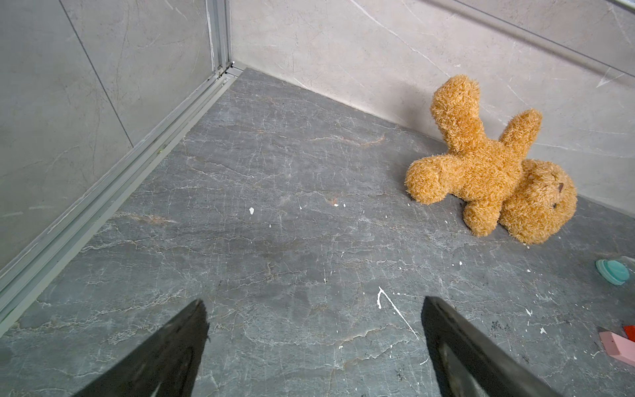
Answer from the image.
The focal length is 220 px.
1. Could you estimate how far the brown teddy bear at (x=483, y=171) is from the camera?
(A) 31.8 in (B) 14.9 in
B
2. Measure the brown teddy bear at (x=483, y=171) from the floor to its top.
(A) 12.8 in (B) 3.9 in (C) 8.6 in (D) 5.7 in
D
